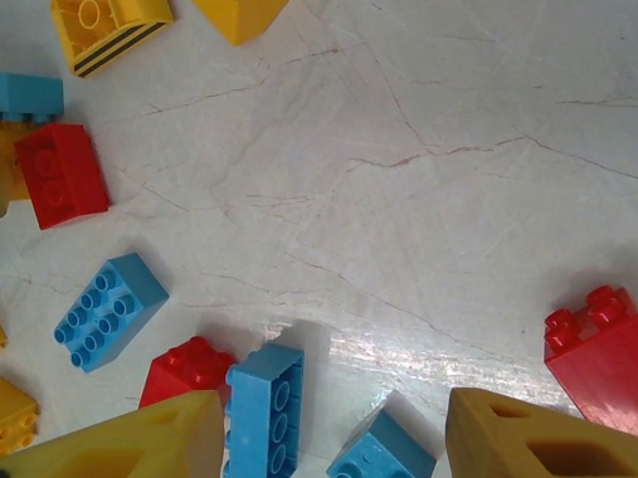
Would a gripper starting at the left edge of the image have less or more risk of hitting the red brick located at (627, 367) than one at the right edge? Less.
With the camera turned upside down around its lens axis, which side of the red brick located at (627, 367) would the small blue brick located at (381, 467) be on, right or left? Right.
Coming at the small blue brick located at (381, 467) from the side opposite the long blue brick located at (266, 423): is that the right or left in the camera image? Right.
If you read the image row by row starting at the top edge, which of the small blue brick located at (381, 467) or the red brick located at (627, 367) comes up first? The red brick.
